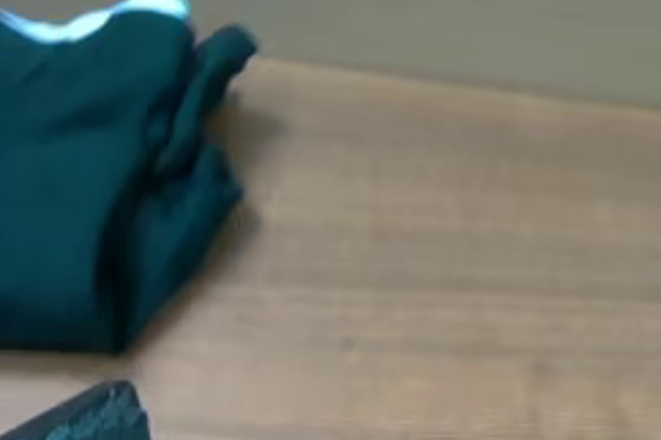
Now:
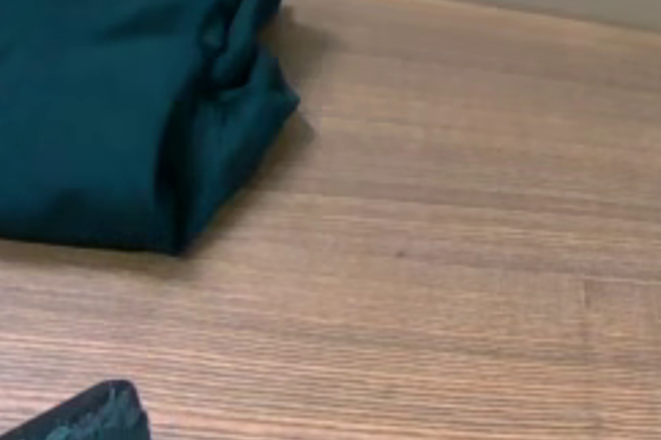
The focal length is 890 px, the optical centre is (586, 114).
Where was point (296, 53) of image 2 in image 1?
[243, 138]
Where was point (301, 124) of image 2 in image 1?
[247, 212]
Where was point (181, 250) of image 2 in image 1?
[122, 349]
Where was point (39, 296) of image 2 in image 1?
out of view
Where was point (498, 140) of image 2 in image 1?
[447, 220]
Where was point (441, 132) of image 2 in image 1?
[390, 214]
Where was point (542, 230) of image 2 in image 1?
[491, 312]
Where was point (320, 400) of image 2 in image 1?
out of view
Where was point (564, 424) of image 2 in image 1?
out of view
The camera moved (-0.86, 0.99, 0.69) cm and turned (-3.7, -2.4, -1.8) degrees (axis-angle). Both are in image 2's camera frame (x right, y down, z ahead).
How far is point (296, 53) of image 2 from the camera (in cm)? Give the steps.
In image 1: (243, 138)
Lens distortion: small
With the camera's turn undone = (243, 138) rotated by (3.7, 2.4, 1.8) degrees = (285, 71)
Shift in y = 71 - 53 = 18 px
Pixels from centre = 71 - 114 = -43 px
Depth = (focal length · move down - pixels from centre · move ahead) / shift = (890 · 0.99 - (-43) · 0.69) / 18 = (881.1 - (-29.67)) / 18 = 910.77 / 18 = 50.6 cm
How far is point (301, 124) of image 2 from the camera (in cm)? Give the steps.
In image 1: (247, 212)
Lens distortion: small
With the camera's turn undone = (247, 212) rotated by (3.7, 2.4, 1.8) degrees = (289, 143)
Shift in y = 143 - 124 = 19 px
Pixels from centre = 143 - 114 = 29 px
Depth = (focal length · move down - pixels from centre · move ahead) / shift = (890 · 0.99 - 29 · 0.69) / 19 = (881.1 - 20.01) / 19 = 861.09 / 19 = 45.3 cm
